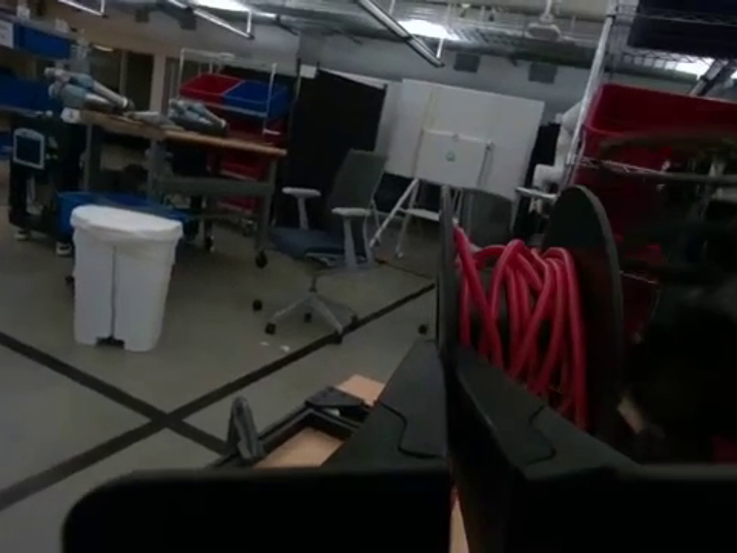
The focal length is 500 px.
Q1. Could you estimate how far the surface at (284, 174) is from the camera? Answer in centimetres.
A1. It's 399.9 cm away.

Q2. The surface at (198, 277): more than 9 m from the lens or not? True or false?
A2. false

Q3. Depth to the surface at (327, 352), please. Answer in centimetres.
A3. Its depth is about 277.7 cm.

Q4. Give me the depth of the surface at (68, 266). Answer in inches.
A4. Around 130.9 in.

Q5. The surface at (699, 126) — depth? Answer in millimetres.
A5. Roughly 1562 mm.

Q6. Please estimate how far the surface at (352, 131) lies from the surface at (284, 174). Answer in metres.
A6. Roughly 0.704 m in a straight line.

